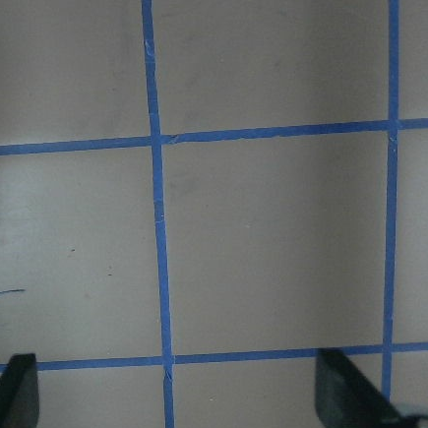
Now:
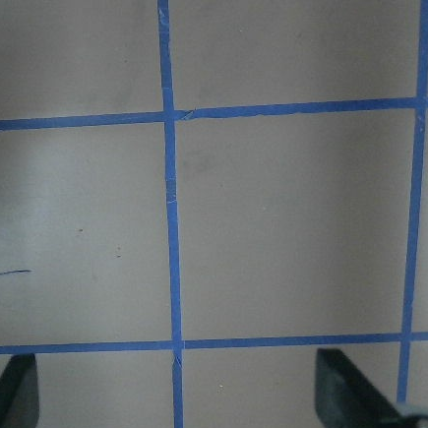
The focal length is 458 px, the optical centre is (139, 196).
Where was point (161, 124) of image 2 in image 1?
[149, 148]
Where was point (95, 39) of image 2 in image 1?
[85, 69]
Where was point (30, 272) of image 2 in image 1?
[24, 291]
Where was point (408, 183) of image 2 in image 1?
[384, 201]
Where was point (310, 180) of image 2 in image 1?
[291, 199]
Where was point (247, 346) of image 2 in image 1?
[235, 360]
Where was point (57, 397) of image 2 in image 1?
[51, 414]
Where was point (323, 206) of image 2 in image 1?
[304, 223]
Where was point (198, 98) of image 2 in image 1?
[183, 123]
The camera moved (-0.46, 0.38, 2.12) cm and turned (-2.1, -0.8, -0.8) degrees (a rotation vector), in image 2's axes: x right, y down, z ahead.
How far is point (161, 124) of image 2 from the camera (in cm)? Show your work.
In image 1: (149, 148)
Lens distortion: small
With the camera's turn undone = (149, 148) rotated by (2.1, 0.8, 0.8) degrees = (156, 131)
Disparity in y = 131 - 124 = 7 px, too small to triangulate
Depth by eye ≈ 44.3 cm
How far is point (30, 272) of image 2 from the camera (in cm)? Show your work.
In image 1: (24, 291)
Lens distortion: small
With the camera's turn undone = (24, 291) rotated by (2.1, 0.8, 0.8) degrees = (30, 272)
Disparity in x = 30 - 30 = 0 px, too small to triangulate
Depth by eye ≈ 47.6 cm
